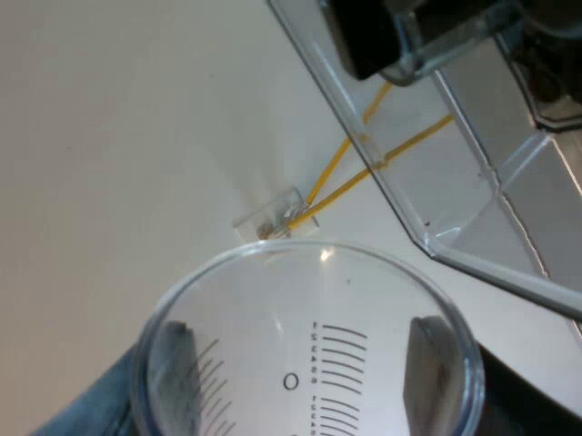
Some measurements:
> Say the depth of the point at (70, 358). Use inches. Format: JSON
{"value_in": 31}
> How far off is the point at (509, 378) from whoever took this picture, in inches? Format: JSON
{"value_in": 4}
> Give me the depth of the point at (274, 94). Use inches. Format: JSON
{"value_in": 30}
